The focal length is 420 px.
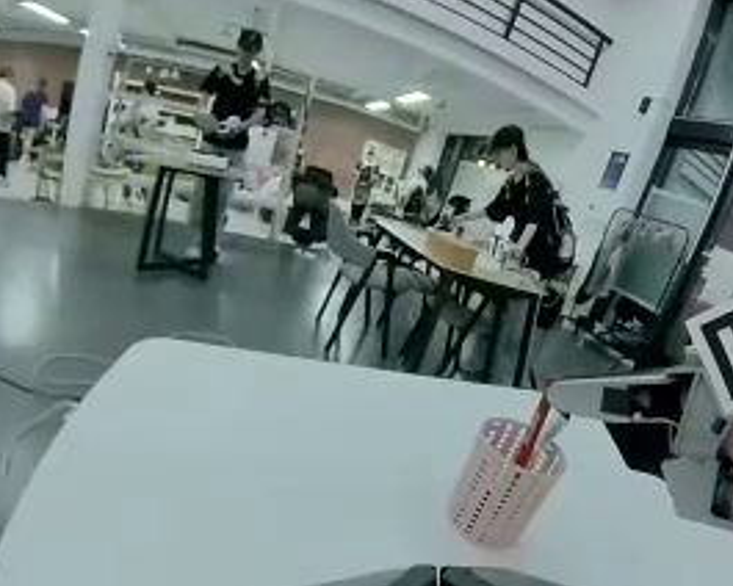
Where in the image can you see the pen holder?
(502, 485)

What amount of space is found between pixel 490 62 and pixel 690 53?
2.292 metres

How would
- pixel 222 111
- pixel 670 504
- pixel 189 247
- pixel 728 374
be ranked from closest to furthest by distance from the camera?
pixel 728 374
pixel 670 504
pixel 222 111
pixel 189 247

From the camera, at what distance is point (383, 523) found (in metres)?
0.346

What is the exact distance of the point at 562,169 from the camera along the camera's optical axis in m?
4.993

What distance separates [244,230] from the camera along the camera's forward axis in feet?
15.520

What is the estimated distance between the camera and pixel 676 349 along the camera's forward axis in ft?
11.224

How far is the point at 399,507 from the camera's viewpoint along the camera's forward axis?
1.219 ft

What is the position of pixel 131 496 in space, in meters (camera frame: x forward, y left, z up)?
(0.305, 0.200, -0.159)

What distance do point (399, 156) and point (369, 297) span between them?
374.4 centimetres

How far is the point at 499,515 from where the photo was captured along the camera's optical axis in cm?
33.0

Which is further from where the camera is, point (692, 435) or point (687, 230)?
point (687, 230)

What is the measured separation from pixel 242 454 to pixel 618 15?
6505 mm

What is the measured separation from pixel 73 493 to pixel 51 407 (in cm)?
150.6

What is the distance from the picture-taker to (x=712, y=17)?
3530mm

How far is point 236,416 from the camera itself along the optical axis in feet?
1.471

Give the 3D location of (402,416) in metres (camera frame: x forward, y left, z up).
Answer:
(0.537, -0.046, -0.163)

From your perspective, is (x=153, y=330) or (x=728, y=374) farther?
(x=153, y=330)
